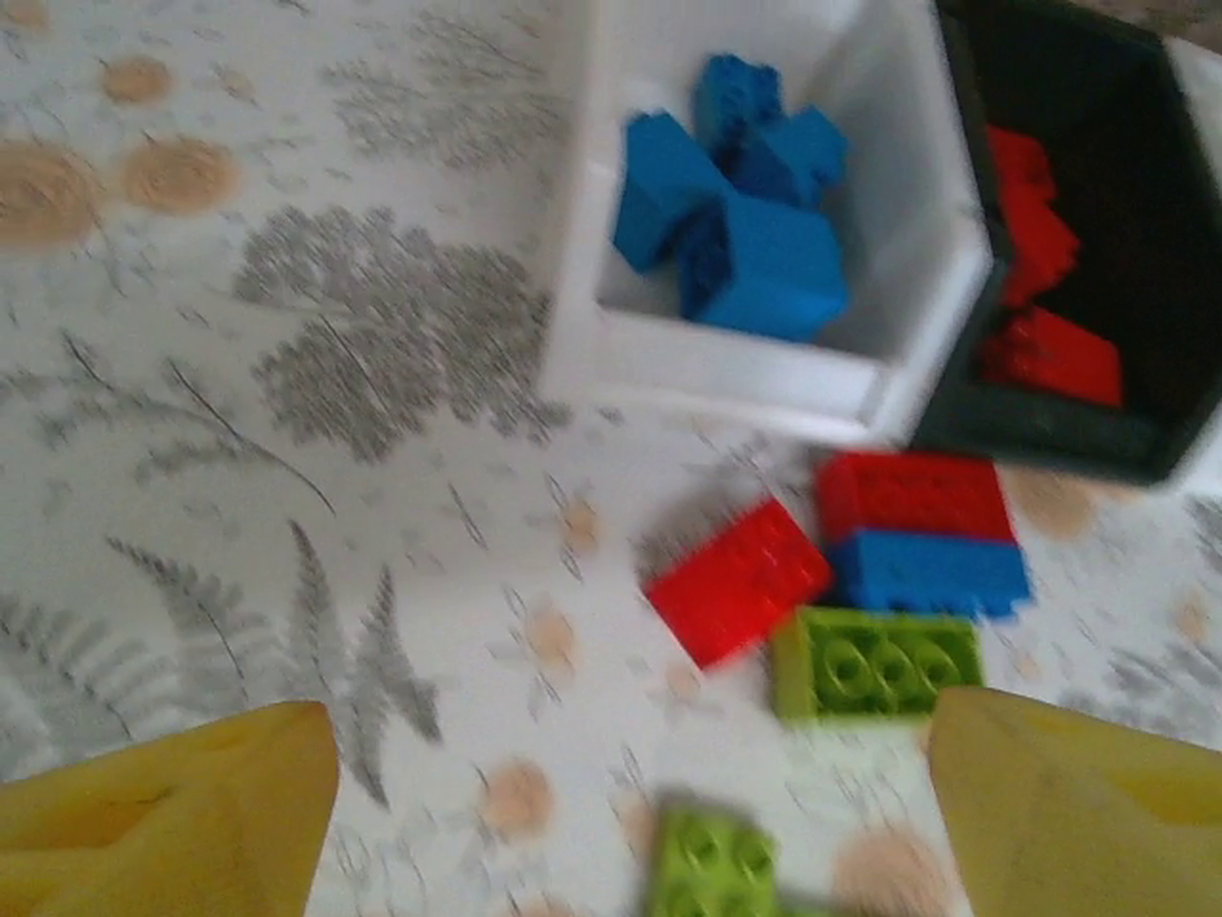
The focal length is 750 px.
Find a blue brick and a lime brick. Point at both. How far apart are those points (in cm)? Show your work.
Blue brick: pixel (930, 574), depth ≈ 22.6 cm
Lime brick: pixel (875, 663), depth ≈ 22.1 cm
Gap across the image ≈ 3.2 cm
Depth gap = 22.6 − 22.1 = 0.5 cm
Total distance = √(gap across the image² + depth gap²) = √(3.2² + 0.5²) = 3.2 cm
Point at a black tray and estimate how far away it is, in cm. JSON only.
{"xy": [1070, 436], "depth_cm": 25.4}
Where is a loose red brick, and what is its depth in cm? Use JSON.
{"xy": [741, 579], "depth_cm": 21.7}
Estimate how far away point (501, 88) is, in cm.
28.5
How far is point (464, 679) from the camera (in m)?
0.20
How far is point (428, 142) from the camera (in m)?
0.27
